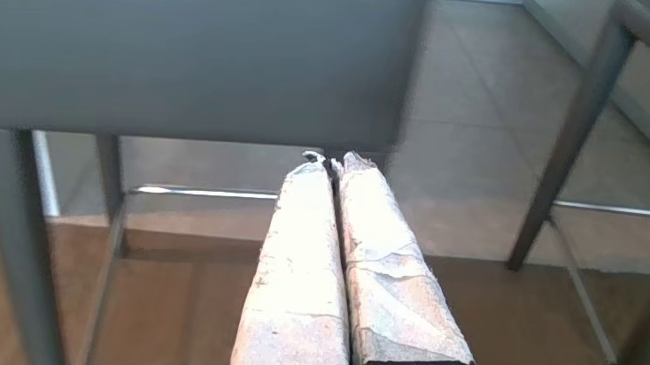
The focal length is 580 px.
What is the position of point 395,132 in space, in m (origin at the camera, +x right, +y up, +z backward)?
(0.056, 0.040, -0.477)

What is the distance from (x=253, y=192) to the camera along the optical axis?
1.250 metres

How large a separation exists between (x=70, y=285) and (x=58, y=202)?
218mm

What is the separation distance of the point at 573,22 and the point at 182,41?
1.993 metres

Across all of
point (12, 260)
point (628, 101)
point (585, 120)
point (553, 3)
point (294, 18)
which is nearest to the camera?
point (294, 18)

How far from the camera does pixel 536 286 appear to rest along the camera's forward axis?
1.142 m

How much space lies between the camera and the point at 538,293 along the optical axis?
112.9 cm

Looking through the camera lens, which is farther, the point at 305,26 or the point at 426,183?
the point at 426,183

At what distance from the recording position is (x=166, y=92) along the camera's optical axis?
1.469 ft

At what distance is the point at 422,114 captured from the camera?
5.574 ft

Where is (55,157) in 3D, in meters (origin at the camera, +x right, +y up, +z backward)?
(-0.536, 0.049, -1.109)

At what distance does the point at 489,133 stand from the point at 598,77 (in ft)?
2.314

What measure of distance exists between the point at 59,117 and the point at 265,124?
0.544ft

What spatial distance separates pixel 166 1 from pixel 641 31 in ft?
2.206

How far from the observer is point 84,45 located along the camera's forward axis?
41.9 centimetres

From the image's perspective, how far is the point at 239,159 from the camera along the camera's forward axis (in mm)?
1405

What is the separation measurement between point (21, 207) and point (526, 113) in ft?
5.077

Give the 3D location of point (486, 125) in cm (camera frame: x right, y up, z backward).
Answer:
(45.2, 15.7, -167.5)

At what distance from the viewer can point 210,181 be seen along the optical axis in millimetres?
1313

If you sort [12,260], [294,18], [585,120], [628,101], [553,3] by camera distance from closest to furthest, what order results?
[294,18] → [12,260] → [585,120] → [628,101] → [553,3]

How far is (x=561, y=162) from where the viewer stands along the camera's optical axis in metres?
1.027

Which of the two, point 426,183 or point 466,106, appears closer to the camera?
point 426,183

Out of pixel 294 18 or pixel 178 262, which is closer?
pixel 294 18
